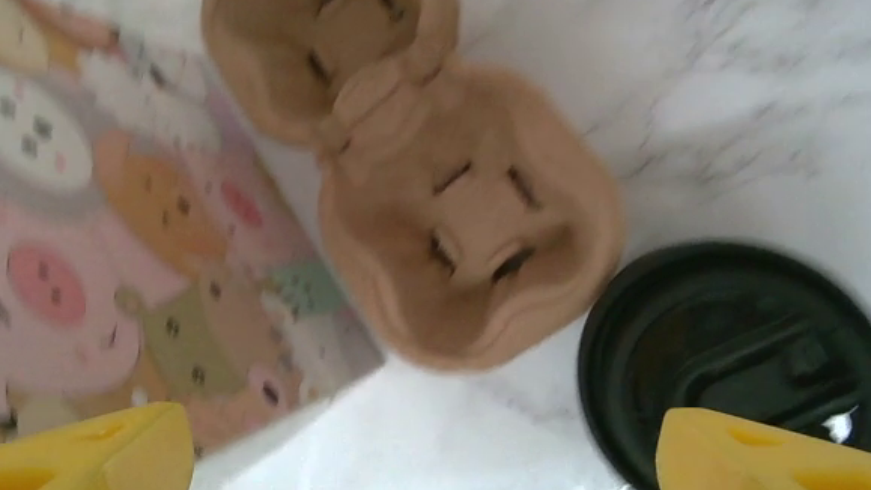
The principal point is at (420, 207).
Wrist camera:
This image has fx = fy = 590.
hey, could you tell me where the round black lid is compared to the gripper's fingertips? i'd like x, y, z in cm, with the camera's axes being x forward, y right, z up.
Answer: (7.5, 8.8, 0.1)
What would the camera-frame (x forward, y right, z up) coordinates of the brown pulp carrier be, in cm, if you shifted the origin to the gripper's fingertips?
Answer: (16.6, 2.1, 3.5)
